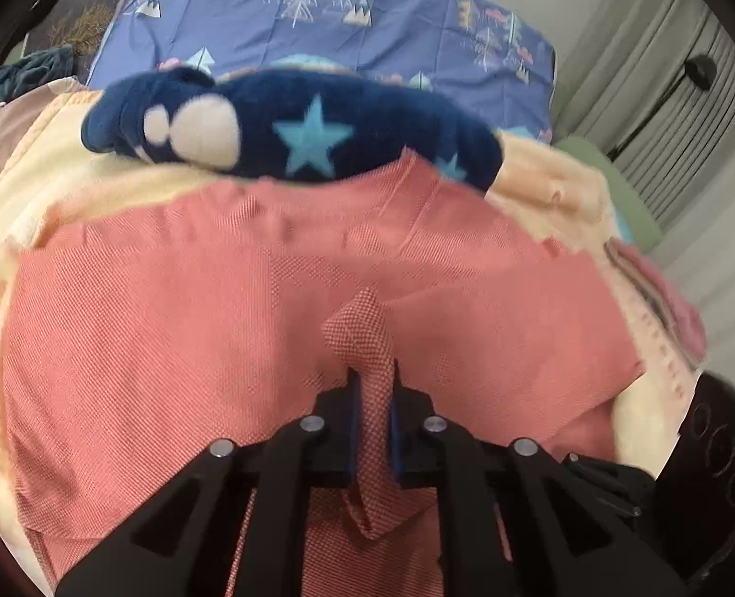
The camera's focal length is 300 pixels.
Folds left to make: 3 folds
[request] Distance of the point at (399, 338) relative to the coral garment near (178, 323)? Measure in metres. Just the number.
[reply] 0.106
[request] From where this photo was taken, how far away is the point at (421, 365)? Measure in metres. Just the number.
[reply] 0.141
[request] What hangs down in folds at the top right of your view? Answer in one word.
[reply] Curtain
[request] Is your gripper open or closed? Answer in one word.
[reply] Closed
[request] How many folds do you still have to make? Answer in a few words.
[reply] 3 folds
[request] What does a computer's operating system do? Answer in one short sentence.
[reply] It manages the computer's hardware and lets other programs run.
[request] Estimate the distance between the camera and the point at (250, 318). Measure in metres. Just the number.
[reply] 0.125
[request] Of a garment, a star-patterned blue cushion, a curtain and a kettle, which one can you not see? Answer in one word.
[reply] Kettle
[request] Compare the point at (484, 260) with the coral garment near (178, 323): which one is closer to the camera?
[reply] coral garment near (178, 323)
